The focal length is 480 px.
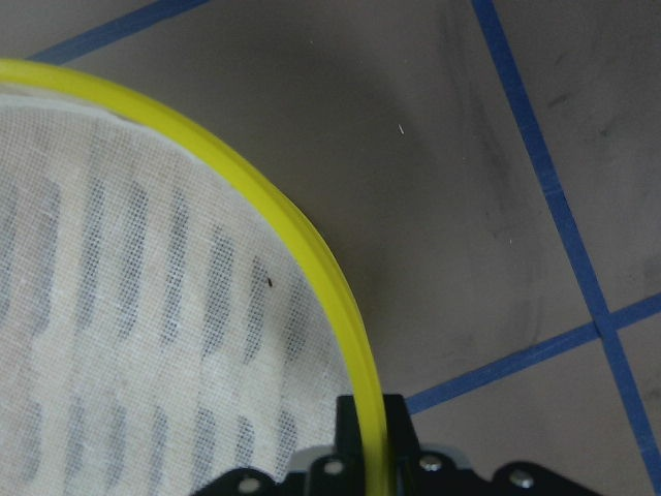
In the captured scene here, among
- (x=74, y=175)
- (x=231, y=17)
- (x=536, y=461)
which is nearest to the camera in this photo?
(x=74, y=175)

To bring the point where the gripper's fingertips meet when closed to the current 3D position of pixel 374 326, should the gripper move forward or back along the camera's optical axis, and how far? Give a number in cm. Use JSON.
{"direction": "forward", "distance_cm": 9.2}

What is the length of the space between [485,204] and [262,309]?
5.64 inches

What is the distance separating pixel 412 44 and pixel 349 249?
108mm

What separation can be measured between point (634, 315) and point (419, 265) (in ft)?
0.39

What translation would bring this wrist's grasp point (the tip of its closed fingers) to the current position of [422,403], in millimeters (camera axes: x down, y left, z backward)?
(25, -35, -95)

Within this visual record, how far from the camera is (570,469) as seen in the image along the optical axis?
259 mm

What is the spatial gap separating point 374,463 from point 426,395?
0.14 meters

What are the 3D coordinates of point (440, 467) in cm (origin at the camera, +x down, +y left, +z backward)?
(5.2, -2.4, -11.1)

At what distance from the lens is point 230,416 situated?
6.21 inches

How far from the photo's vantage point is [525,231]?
0.817 ft

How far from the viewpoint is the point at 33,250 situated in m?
0.15

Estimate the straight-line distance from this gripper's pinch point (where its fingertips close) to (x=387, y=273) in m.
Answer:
0.10

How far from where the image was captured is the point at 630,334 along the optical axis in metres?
0.25

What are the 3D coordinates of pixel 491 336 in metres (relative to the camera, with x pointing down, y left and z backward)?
(0.049, -0.082, -0.253)

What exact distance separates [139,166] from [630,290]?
9.67 inches

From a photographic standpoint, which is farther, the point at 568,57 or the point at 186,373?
the point at 568,57

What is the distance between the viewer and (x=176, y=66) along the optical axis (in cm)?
24.0

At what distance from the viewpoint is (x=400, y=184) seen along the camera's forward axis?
0.25 m

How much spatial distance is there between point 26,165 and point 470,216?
194 millimetres

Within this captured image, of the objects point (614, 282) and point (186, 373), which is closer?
point (186, 373)

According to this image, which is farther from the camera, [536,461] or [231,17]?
[536,461]

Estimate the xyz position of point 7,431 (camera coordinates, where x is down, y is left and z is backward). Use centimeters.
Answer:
(6.1, 10.8, -15.6)

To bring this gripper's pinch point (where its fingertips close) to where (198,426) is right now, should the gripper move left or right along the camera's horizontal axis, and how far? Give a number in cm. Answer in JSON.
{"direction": "left", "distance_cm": 5.7}

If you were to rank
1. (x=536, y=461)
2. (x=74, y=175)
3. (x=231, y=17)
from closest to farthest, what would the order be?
(x=74, y=175) < (x=231, y=17) < (x=536, y=461)

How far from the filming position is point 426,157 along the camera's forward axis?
9.66 inches

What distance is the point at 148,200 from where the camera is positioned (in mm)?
153
